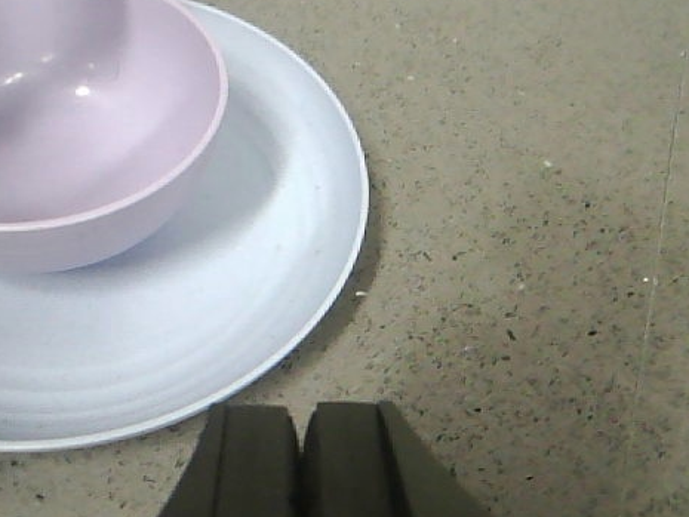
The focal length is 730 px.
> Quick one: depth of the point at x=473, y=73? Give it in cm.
38.2
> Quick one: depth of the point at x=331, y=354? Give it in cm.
26.5
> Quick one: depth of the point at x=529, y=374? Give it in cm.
27.5
